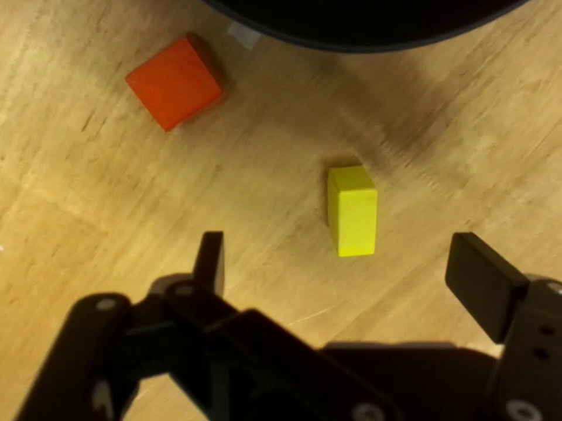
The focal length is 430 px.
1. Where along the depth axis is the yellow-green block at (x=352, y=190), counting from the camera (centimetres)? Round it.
20 centimetres.
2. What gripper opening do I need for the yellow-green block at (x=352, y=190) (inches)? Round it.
1 inch.
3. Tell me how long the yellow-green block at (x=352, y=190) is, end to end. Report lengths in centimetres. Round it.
4 centimetres.
